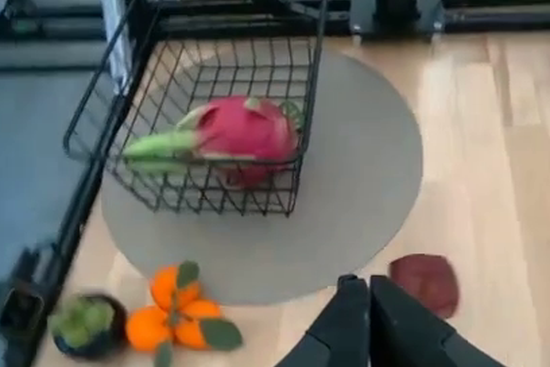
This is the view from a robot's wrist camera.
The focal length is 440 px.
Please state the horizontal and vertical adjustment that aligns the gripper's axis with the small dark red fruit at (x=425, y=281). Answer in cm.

right: 7.7 centimeters, down: 10.9 centimeters

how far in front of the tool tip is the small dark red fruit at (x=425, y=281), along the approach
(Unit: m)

0.216 meters

